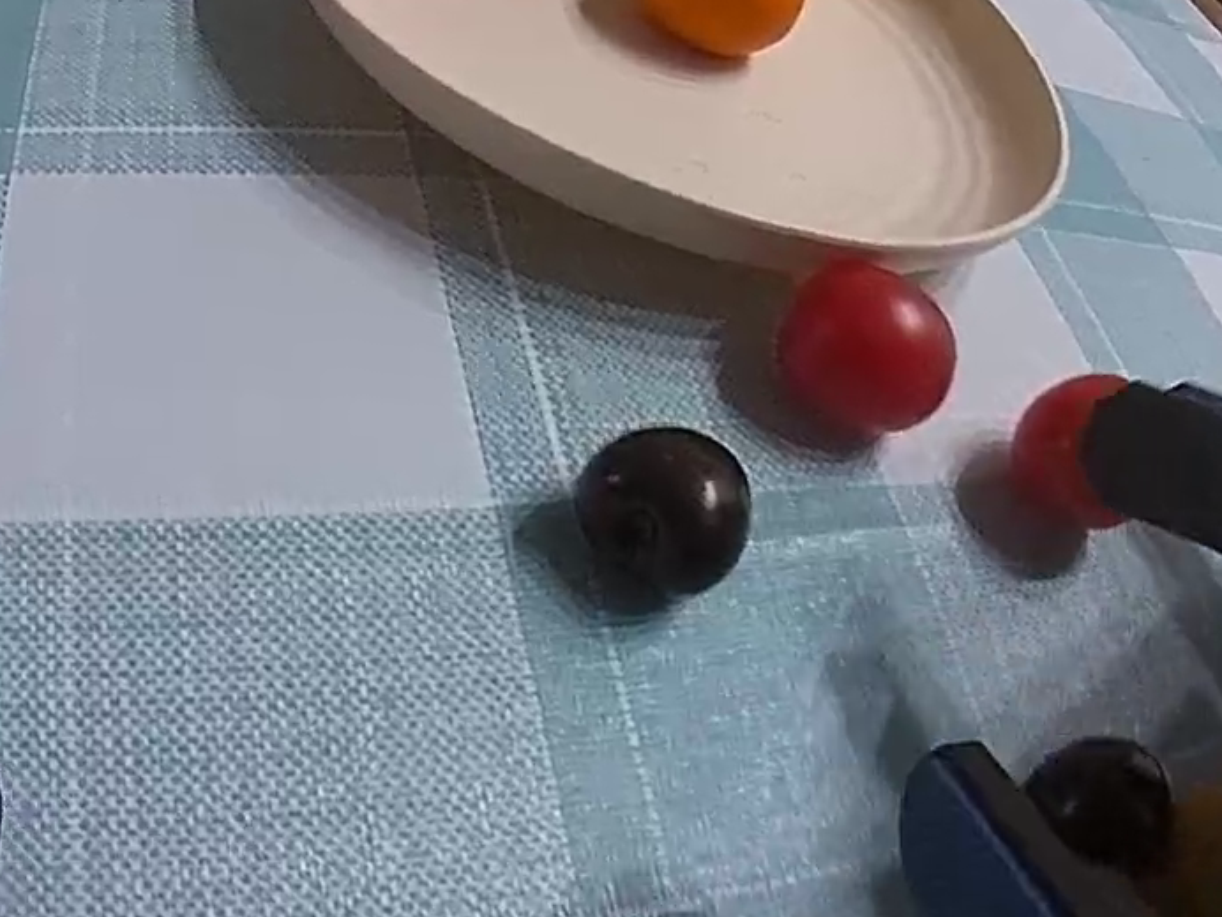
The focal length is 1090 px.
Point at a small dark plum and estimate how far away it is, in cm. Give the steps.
Position in the image: (659, 497)
Edge pixels: (574, 511), (749, 511)
Size in the image = 749 - 574 = 175 px
True size ≈ 2.8 cm
Distance from the camera = focal length × true size / size in the image = 1090 × 2.8 / 175 = 17.4 cm
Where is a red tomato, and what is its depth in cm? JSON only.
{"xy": [866, 354], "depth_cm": 18.9}
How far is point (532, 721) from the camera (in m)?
0.161
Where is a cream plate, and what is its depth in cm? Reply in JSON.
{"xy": [905, 131], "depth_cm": 27.2}
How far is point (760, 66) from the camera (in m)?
0.277
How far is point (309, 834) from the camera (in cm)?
14.4
